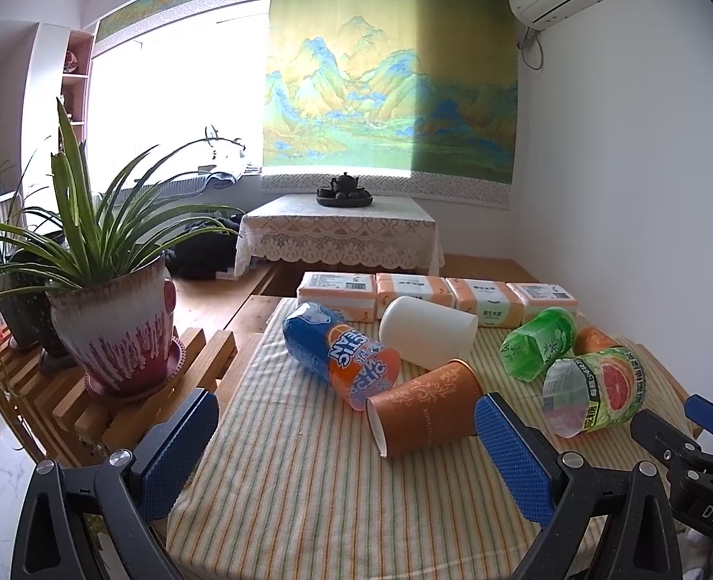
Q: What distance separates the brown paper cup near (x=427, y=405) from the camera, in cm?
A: Along the camera's viewing axis, the brown paper cup near (x=427, y=405) is 22.2 centimetres out.
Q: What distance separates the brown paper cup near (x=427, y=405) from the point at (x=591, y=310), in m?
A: The straight-line distance between the brown paper cup near (x=427, y=405) and the point at (x=591, y=310) is 1.285 metres.
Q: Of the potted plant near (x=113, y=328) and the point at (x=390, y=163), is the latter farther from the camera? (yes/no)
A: Yes.
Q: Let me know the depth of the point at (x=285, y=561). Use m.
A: In this image, the depth of the point at (x=285, y=561) is roughly 0.144 metres.
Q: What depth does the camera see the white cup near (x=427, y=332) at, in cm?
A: In this image, the depth of the white cup near (x=427, y=332) is roughly 32.1 centimetres.
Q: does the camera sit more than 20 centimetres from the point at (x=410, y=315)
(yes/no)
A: Yes.
